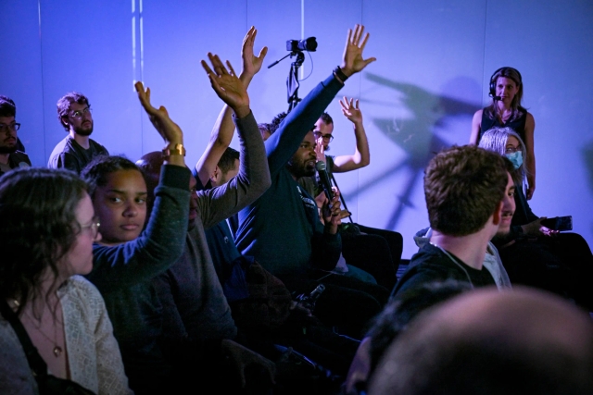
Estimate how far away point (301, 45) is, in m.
4.21
